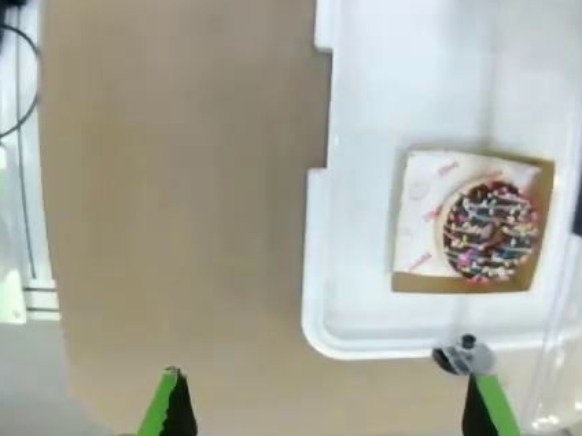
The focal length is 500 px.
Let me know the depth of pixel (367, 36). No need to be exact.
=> I'd say 39 cm.
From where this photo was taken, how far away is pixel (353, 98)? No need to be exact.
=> Somewhere near 41 cm.
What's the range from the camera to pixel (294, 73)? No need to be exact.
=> Around 40 cm.
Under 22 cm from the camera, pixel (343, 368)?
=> No
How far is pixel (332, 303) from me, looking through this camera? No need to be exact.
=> Somewhere near 45 cm.
